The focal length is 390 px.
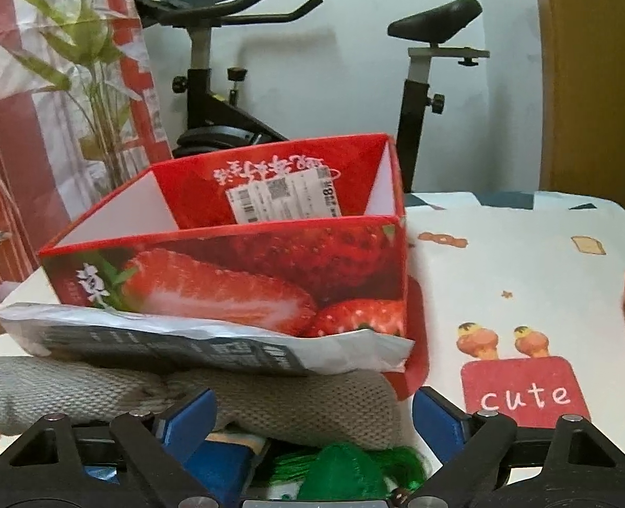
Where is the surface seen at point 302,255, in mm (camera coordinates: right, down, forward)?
(-6, 1, 237)

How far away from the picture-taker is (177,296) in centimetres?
27.1

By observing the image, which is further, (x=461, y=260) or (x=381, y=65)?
(x=381, y=65)

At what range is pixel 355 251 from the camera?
0.229 metres

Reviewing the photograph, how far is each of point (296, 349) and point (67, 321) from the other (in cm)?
13.4

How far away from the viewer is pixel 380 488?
6.41 inches

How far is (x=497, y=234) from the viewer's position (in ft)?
1.430

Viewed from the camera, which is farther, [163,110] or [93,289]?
[163,110]

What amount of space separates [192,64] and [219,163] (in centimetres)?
68.0

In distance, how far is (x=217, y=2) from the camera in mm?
1189

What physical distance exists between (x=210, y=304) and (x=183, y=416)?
16.2 centimetres

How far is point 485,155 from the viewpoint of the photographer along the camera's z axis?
1.166 m

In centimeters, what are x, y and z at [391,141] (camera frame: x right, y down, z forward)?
(8.0, -11.7, 38.4)

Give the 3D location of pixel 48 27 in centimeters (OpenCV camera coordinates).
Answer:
(-50.1, -45.7, 52.8)

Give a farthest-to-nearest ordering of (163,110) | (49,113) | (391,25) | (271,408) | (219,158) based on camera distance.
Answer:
1. (163,110)
2. (391,25)
3. (49,113)
4. (219,158)
5. (271,408)

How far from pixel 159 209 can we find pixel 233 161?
0.376 feet

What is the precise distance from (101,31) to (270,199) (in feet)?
2.100

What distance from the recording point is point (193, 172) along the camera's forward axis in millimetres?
457

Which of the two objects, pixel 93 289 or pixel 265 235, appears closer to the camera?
pixel 265 235

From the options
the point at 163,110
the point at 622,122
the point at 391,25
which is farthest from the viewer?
the point at 163,110

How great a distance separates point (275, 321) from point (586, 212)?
478 millimetres

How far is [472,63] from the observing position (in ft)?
2.678

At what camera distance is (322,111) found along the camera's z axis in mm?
1205
